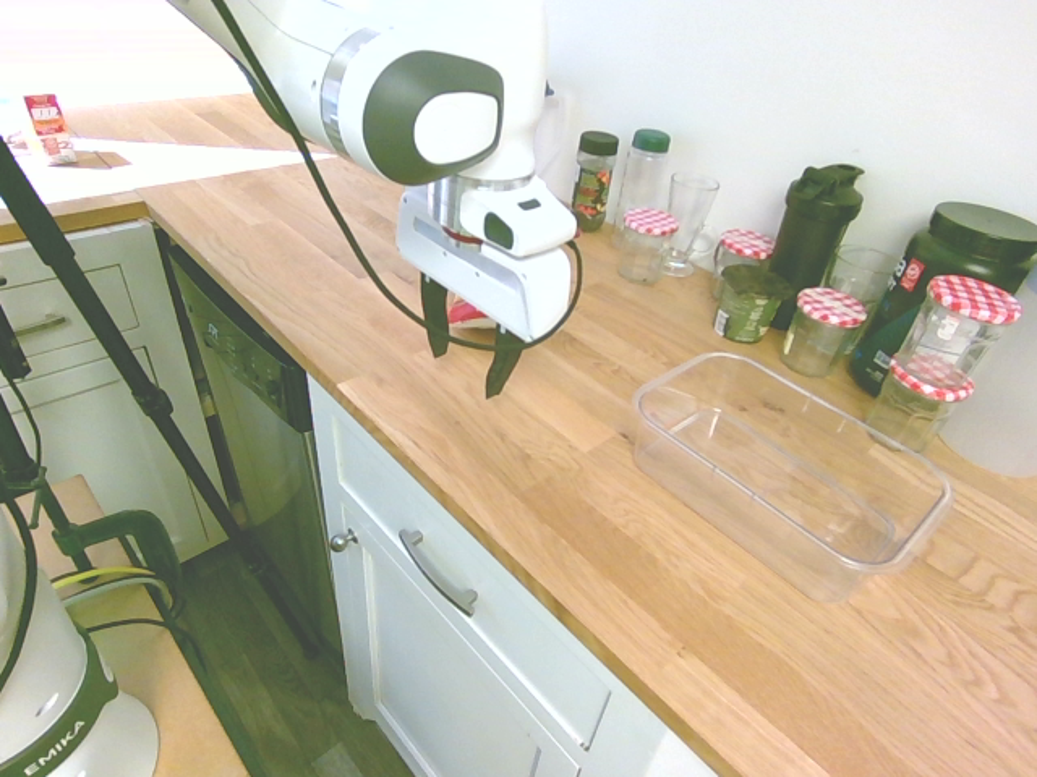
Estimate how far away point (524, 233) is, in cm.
48.1
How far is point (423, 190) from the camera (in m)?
0.584
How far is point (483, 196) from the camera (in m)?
0.493
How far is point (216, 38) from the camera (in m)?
0.406
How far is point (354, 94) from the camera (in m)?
0.393
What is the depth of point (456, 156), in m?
0.423
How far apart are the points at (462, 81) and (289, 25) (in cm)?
13.4
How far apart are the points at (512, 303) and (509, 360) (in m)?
0.078
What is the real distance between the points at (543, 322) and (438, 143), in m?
0.173
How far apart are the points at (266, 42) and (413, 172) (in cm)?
13.4
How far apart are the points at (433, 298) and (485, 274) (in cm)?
10.0
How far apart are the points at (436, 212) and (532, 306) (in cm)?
11.3
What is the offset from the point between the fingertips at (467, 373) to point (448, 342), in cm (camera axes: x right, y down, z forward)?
-2.2, -3.3, 1.6
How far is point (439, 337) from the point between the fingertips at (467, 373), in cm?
4.8
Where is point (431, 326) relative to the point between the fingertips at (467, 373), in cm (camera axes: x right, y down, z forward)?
-3.7, -4.9, -0.5
